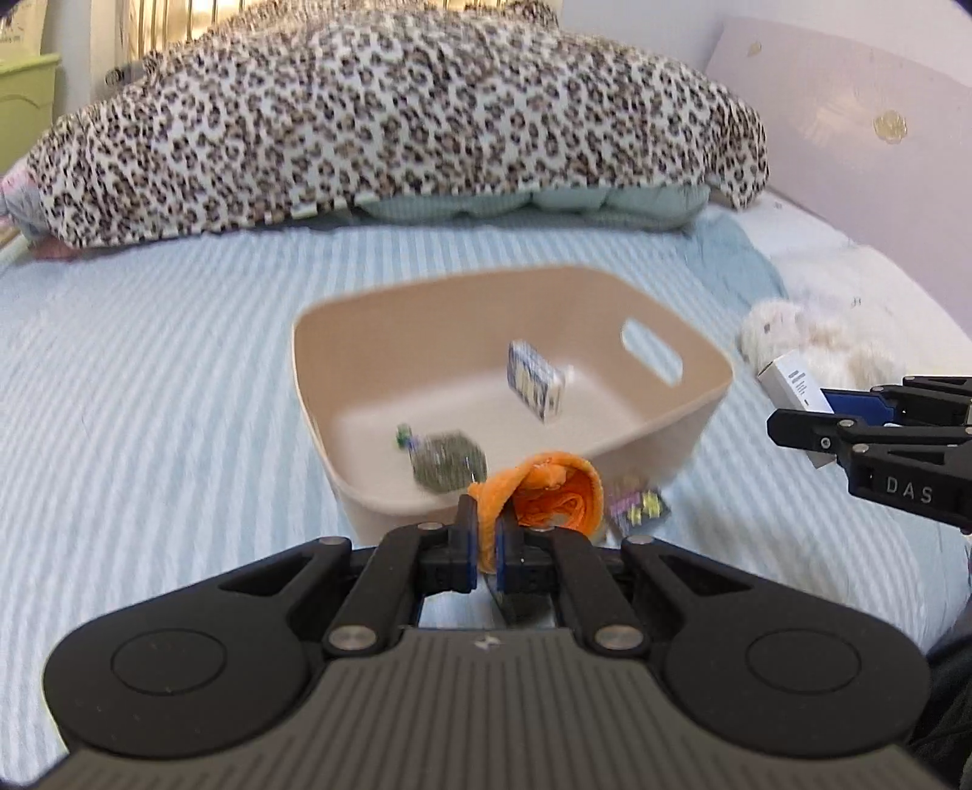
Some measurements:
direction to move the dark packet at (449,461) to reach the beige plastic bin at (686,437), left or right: right
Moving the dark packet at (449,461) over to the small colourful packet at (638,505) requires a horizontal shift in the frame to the right.
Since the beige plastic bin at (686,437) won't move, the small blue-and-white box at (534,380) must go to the right in the image to meet it.
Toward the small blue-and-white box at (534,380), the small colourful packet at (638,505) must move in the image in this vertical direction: up.
